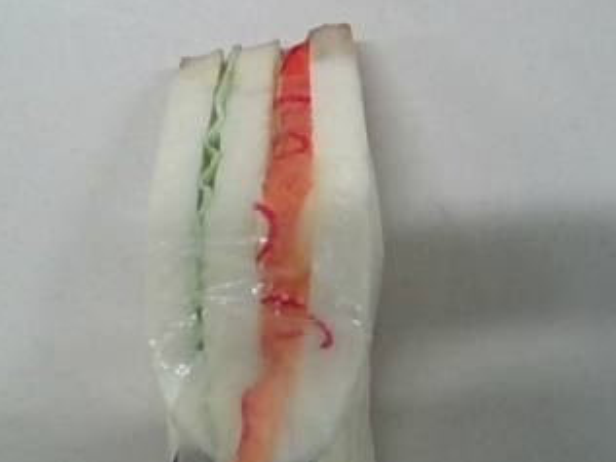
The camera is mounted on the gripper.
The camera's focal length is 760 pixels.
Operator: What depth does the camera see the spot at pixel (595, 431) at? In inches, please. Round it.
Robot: 9 in
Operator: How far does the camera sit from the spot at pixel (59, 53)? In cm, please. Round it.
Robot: 21 cm
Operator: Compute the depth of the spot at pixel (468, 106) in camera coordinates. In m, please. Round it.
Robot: 0.21 m
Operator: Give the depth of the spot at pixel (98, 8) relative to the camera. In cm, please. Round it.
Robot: 21 cm
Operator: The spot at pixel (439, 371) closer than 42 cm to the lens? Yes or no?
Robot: Yes
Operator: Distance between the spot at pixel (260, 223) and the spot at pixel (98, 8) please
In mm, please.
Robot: 93 mm
